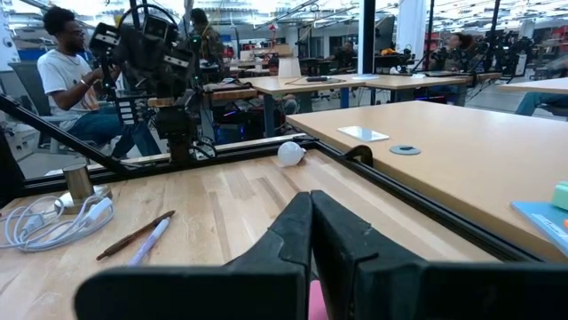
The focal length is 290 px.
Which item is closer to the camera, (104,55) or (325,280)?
(325,280)

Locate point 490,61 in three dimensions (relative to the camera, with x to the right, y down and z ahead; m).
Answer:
(2.122, -1.023, 2.979)

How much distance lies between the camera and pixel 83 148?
64.1 centimetres

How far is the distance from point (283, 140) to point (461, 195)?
486 mm

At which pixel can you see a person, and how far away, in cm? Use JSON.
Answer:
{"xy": [62, 71], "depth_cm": 198.7}

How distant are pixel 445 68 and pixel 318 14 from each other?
2469 millimetres

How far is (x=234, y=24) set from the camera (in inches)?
178.69

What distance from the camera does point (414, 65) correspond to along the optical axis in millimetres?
3431

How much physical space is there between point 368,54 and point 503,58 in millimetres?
1523

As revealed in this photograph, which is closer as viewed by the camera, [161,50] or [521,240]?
[521,240]

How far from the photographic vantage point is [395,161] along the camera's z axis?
674 mm

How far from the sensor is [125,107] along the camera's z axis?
2.200 m

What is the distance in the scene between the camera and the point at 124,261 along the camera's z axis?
38.9 cm

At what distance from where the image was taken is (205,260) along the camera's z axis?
382 millimetres

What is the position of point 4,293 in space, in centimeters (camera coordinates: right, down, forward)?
(-33.8, 16.0, 34.4)

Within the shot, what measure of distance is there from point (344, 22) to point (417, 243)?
5.027 m

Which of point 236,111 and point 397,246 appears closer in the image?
point 397,246

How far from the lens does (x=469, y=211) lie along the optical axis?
0.471 metres
